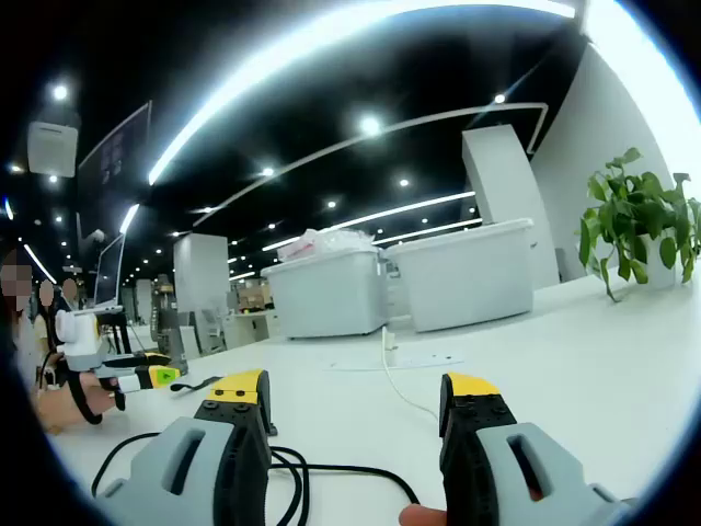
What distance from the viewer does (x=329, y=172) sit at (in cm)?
373.7

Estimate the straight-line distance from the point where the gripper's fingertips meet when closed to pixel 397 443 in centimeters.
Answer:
12.0

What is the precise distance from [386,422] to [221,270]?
554.3 centimetres

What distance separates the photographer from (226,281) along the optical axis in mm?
4691

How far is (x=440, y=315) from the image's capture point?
1.879ft

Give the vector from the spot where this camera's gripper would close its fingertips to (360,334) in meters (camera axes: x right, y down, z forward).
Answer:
(-0.012, 0.179, 0.610)

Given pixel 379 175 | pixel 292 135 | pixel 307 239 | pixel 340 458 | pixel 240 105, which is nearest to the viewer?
pixel 340 458

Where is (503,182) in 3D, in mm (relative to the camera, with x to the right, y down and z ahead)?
(1715, -978, 2297)

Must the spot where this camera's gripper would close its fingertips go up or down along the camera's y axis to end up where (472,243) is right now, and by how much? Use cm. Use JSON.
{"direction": "up", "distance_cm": 10.4}

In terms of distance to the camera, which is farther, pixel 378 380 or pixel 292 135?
pixel 292 135

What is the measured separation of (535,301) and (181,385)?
94.4 cm

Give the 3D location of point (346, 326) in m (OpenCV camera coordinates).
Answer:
(-0.046, 0.200, 0.720)

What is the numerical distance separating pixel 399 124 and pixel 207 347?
203.23 inches

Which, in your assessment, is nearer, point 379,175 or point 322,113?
point 322,113

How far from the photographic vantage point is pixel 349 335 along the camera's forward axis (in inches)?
29.05

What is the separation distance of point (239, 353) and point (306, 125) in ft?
9.16

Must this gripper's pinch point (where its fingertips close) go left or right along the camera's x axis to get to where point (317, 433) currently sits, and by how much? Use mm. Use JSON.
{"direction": "left", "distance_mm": 59}

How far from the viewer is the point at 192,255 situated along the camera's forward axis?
4.16 meters

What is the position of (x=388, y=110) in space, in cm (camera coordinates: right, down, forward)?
(33.7, -191.4, 242.4)

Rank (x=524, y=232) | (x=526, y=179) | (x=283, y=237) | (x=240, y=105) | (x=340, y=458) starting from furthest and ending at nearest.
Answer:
1. (x=283, y=237)
2. (x=526, y=179)
3. (x=240, y=105)
4. (x=524, y=232)
5. (x=340, y=458)

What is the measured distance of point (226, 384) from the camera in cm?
8.2

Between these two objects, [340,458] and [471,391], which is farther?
[340,458]

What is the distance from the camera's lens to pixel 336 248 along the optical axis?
0.75 m

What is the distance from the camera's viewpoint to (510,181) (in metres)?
2.26

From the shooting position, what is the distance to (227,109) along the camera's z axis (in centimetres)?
186.5

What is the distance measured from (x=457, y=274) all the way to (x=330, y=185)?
13.006 feet

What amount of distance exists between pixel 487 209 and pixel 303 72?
2607 mm
